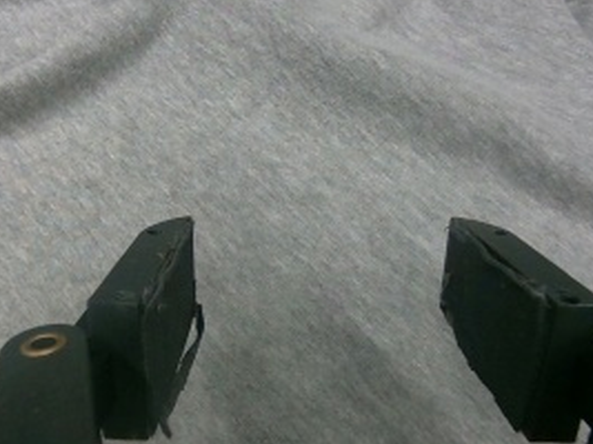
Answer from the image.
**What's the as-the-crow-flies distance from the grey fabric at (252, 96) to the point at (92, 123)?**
2.0 inches

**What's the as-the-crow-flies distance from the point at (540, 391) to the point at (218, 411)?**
2.8 inches

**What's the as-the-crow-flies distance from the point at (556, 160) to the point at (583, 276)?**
1.4 inches

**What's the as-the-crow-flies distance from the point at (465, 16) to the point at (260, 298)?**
5.8 inches

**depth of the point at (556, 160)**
5.9 inches

